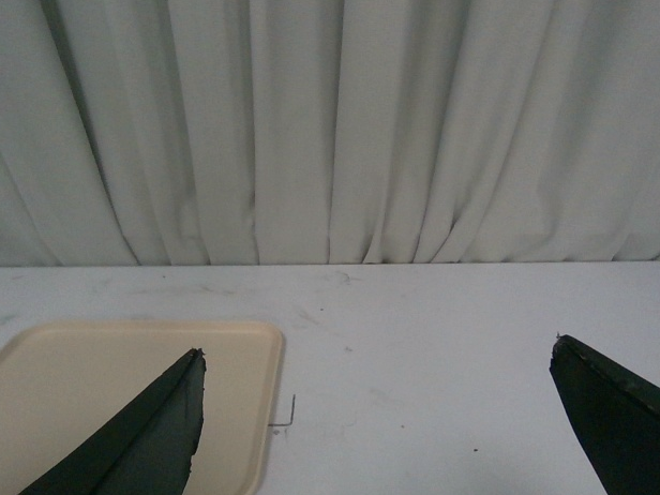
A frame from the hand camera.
Which has the larger distance to the camera, the spot at pixel 46,205 or the spot at pixel 109,396?
Options: the spot at pixel 46,205 | the spot at pixel 109,396

the spot at pixel 46,205

Which has the larger distance to the camera, the spot at pixel 88,383 or the spot at pixel 68,254?
Options: the spot at pixel 88,383 | the spot at pixel 68,254

the spot at pixel 68,254

Which has the larger distance to the camera, the spot at pixel 630,30 or the spot at pixel 54,209?
Options: the spot at pixel 630,30 | the spot at pixel 54,209

the spot at pixel 54,209

From the camera, how far is the spot at pixel 123,17?
Options: 613 millimeters | 419 millimeters | 897 millimeters | 1314 millimeters

419 millimeters

How far is the spot at pixel 123,17 located from the spot at pixel 88,383?
Options: 38 millimeters | 81 millimeters | 368 millimeters | 173 millimeters

368 millimeters

